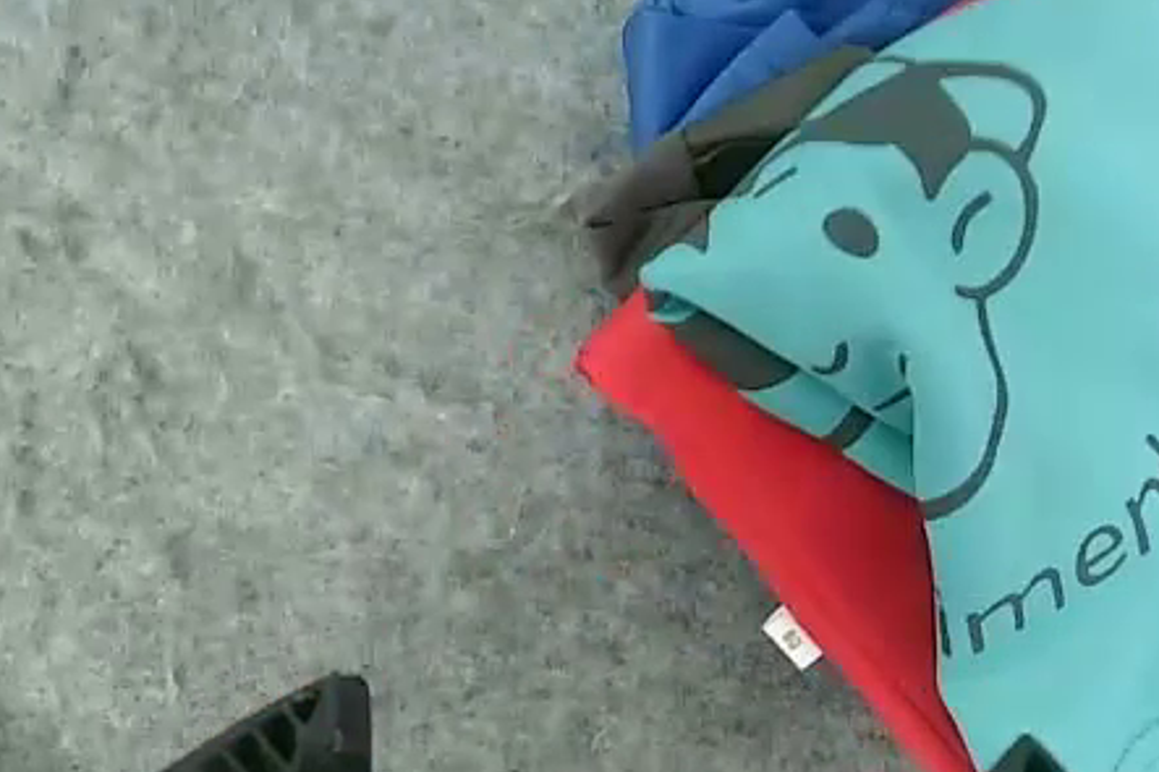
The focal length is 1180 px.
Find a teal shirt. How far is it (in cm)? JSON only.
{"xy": [1000, 414], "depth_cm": 21.4}
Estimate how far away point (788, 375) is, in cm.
22.4
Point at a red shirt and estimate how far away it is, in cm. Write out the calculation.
Pixel: (817, 548)
Edge pixels: (766, 580), (882, 482)
Span in the image = √((882 - 766)² + (580 - 482)²) = 152 px
True span ≈ 3.0 cm
Distance from the camera = focal length × true span / span in the image = 1180 × 3.0 / 152 = 23.3 cm
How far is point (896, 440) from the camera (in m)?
0.22
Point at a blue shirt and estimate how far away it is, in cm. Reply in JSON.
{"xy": [817, 9], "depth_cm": 27.9}
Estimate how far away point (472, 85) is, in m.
0.28
